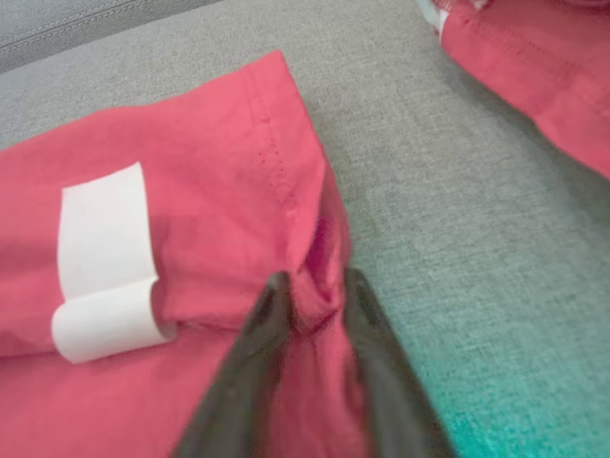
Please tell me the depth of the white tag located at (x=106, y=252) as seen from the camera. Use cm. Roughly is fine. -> 10 cm.
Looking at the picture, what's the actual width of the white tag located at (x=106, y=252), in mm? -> 25 mm.
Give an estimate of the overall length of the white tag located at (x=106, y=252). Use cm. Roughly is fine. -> 5 cm.
